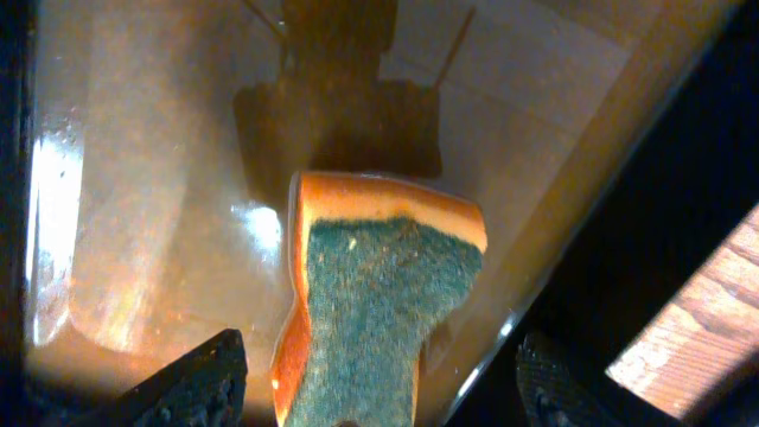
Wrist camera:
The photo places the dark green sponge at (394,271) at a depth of 10 centimetres.
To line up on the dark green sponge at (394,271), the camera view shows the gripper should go up.
